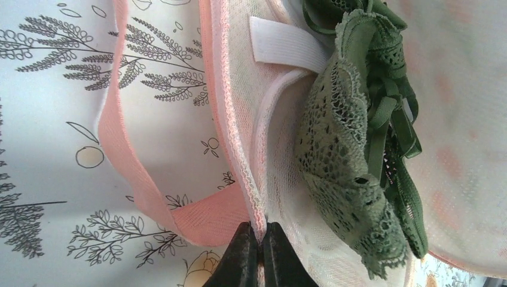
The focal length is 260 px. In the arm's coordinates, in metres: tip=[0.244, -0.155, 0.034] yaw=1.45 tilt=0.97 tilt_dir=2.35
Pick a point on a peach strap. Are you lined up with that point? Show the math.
Peach strap: pixel (205, 221)
Spot straight below the gripper: (226, 233)
Gap right in the image: about -0.008 m
Gap up in the image: about 0.006 m
Image right, in the arm's axes = (cos(yaw), sin(yaw)) = (cos(1.45), sin(1.45)) = (0.121, 0.993)
Image up, in the arm's axes = (-sin(yaw), cos(yaw)) = (-0.993, 0.121)
Move = gap right * image right + gap up * image up = -0.008 * (0.121, 0.993) + 0.006 * (-0.993, 0.121) = (-0.007, -0.007) m
Goal = tip + move = (0.244, -0.155) + (-0.007, -0.007) = (0.237, -0.162) m
Distance to move = sqrt((-0.007)^2 + (-0.007)^2) = 0.010 m
Lined up (within 0.02 m)? 0.010 < 0.02, so yes
